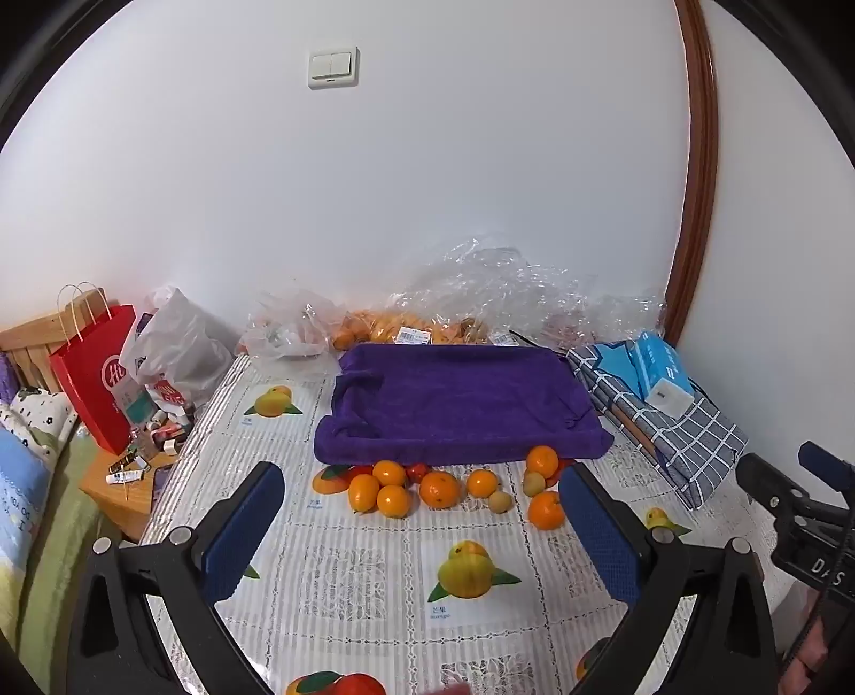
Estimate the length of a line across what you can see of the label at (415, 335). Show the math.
Physical span ~ 5.9 cm
Endpoints: (397, 335), (430, 335)
Span in the image = 430 - 397 = 33 px
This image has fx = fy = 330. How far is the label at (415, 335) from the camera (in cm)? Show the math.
Distance from the camera = focal length * physical span / span in the image = 330 * 5.9 / 33 = 59.0 cm
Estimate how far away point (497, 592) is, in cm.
24.5
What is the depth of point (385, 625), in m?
0.217
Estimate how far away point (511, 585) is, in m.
0.250
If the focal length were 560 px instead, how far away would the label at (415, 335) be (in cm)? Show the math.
Distance from the camera = focal length * physical span / span in the image = 560 * 5.9 / 33 = 100.1 cm
